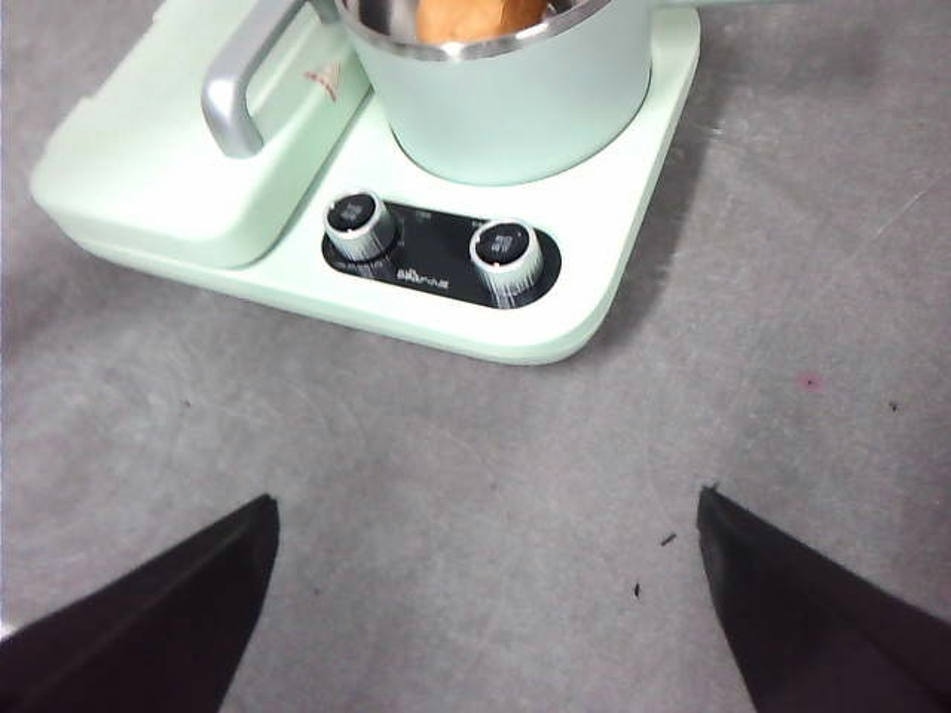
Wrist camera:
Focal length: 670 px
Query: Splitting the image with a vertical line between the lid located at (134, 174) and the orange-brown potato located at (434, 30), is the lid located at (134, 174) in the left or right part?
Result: left
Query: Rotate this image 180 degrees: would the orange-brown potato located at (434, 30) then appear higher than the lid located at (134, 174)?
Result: no
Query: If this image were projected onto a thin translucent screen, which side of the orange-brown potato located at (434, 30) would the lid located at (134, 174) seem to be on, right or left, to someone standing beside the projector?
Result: left
